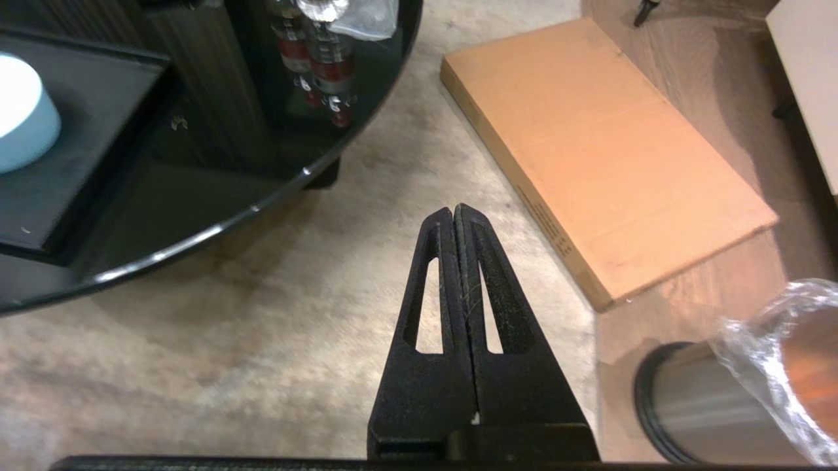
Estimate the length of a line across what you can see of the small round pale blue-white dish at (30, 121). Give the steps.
Real size ≈ 9.1 cm
Edge pixels: (30, 66), (30, 163)
Apparent size = 163 − 66 = 97 px
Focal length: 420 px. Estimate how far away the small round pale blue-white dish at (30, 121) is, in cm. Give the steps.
Depth = focal length × real size / apparent size = 420 × 9.1 / 97 = 39.4 cm
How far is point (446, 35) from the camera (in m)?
1.20
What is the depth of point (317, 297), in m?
0.81
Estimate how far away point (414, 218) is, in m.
0.90
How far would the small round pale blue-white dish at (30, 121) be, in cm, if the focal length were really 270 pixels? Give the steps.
Depth = focal length × real size / apparent size = 270 × 9.1 / 97 = 25.3 cm
